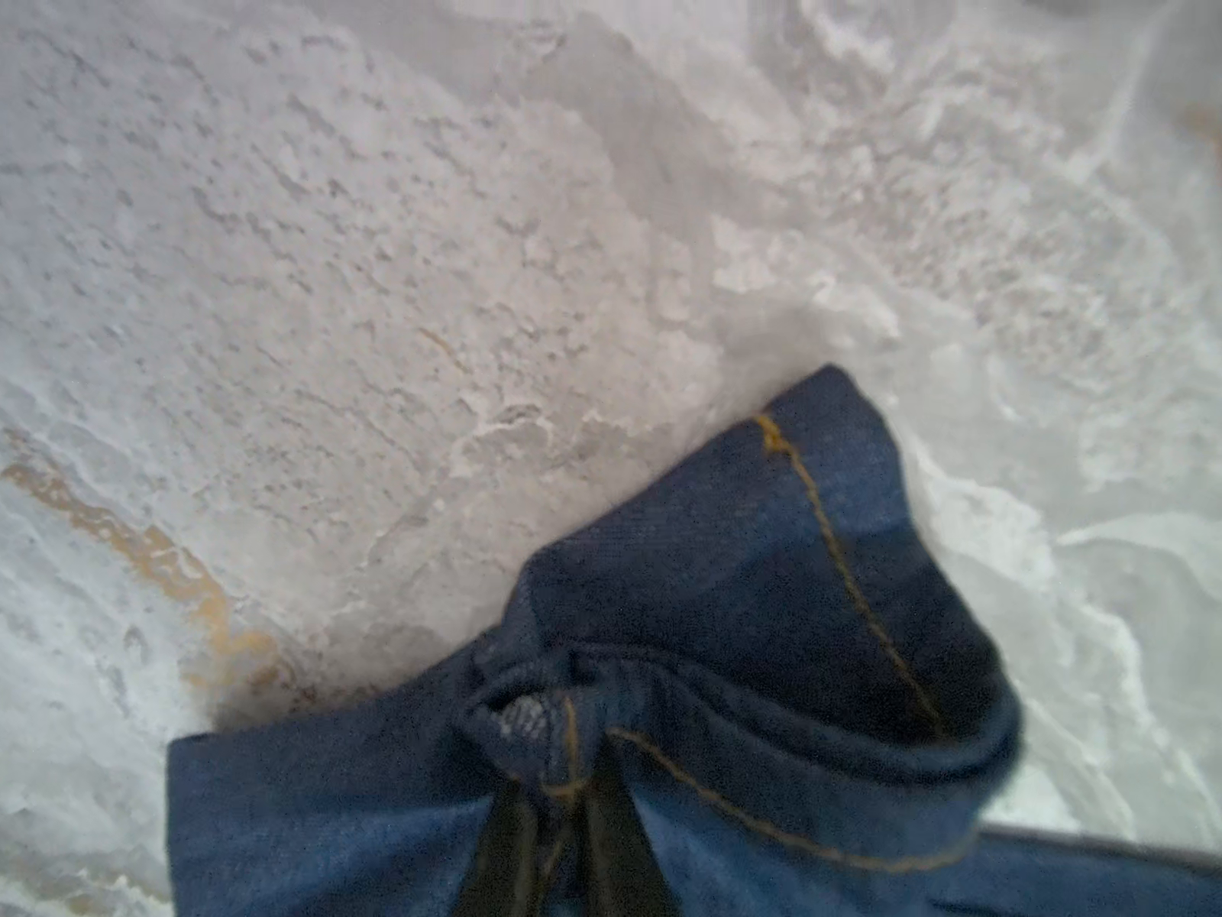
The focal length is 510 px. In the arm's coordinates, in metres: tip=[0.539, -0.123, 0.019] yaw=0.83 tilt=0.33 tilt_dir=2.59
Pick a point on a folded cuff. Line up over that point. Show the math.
Folded cuff: at (754, 556)
Where the gripper would land: (554, 771)
Error right in the image ≈ 0.034 m
Error up in the image ≈ 0.038 m
Image right, in the arm's axes = (cos(yaw), sin(yaw)) = (cos(0.83), sin(0.83)) = (0.675, 0.738)
Image up, in the arm's axes = (-sin(yaw), cos(yaw)) = (-0.738, 0.675)
Move = error right * image right + error up * image up = 0.034 * (0.675, 0.738) + 0.038 * (-0.738, 0.675) = (-0.005, 0.051) m
Target = tip + move = (0.539, -0.123) + (-0.005, 0.051) = (0.534, -0.072) m
Length of the move = sqrt((-0.005)^2 + 0.051^2) = 0.051 m
Lined up before moving (within 0.02 m)? 0.051 >= 0.02, so no
